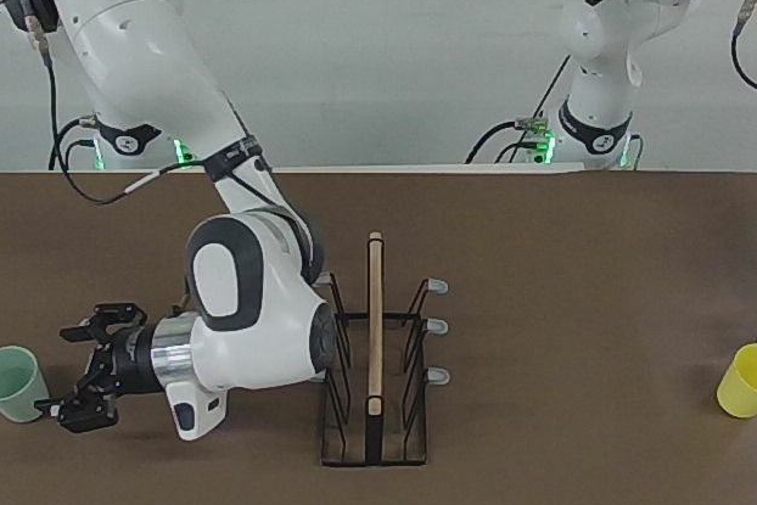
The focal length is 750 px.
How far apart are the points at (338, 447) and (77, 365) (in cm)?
37.8
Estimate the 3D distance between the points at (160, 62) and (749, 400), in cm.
79.7
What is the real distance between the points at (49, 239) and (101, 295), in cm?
14.7
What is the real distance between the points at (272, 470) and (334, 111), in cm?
122.7
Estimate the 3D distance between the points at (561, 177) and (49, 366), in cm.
84.7
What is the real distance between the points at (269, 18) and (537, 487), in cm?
124.9
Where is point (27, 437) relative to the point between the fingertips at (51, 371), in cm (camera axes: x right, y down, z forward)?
-7.6, 9.2, 10.6
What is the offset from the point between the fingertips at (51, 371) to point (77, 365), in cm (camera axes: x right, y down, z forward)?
-3.5, 0.4, 16.5
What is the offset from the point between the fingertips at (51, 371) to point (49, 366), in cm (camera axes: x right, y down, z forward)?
-7.3, 0.5, 16.3
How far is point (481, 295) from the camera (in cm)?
110.3
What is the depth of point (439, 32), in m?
1.753
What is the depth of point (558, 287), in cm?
111.2
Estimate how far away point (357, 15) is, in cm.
169.8
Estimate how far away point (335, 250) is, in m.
1.147
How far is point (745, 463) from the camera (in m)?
0.949
